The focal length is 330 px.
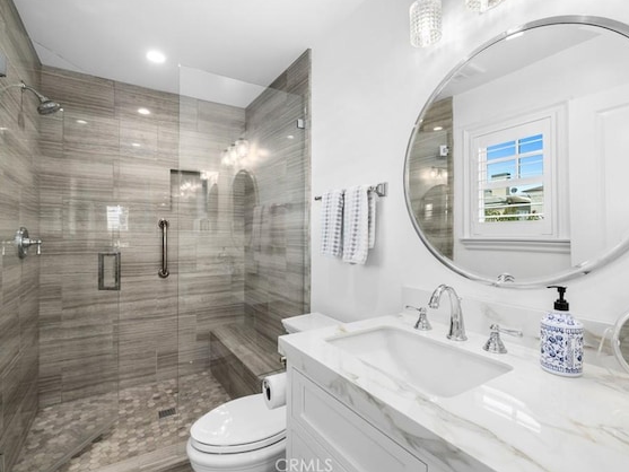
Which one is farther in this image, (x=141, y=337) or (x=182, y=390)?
(x=141, y=337)

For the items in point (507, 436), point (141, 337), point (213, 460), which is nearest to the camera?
point (507, 436)

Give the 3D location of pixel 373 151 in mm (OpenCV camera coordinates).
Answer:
(296, -421, 1644)

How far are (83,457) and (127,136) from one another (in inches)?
86.6

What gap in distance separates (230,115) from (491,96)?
148cm

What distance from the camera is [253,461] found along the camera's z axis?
4.38 ft

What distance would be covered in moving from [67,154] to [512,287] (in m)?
2.66

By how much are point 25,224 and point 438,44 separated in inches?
89.8

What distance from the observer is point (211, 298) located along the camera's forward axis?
214 centimetres

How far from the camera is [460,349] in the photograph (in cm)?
102

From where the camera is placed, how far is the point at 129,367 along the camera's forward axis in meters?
2.66

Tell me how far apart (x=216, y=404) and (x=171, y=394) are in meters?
0.74

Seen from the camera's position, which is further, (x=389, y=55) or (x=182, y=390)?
(x=182, y=390)

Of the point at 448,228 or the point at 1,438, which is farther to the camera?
the point at 1,438

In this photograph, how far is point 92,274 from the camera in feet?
7.67

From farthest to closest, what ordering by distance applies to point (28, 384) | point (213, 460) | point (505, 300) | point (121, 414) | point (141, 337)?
1. point (141, 337)
2. point (121, 414)
3. point (28, 384)
4. point (213, 460)
5. point (505, 300)

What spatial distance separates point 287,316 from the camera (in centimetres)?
219

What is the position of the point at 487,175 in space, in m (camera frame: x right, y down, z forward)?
(0.61, -0.21, 1.13)

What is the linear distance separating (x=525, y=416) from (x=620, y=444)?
0.45ft

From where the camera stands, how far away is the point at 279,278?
219cm

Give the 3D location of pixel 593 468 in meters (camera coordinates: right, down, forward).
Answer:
(0.41, 0.34, 0.48)

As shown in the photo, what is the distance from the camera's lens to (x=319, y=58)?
6.85 feet

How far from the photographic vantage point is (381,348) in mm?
1239
